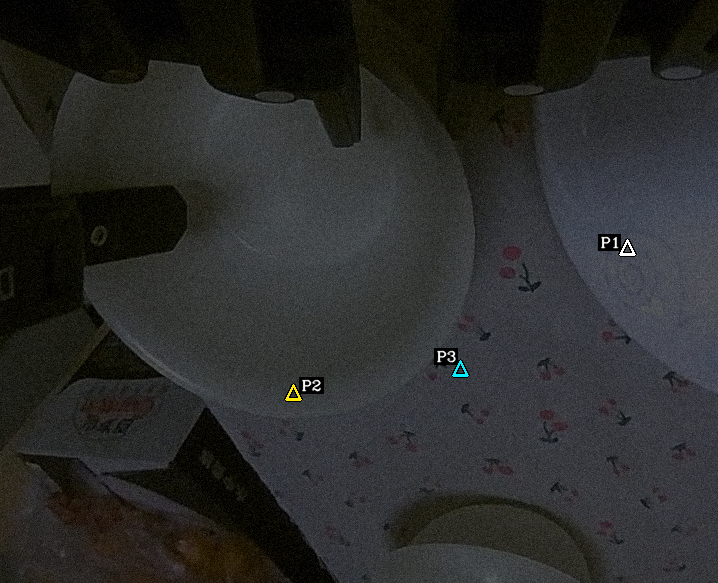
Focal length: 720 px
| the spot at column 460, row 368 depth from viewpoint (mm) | 284 |
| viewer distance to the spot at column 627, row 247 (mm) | 195 |
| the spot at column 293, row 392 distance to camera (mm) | 206 |
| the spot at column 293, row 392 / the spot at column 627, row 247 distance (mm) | 105 |
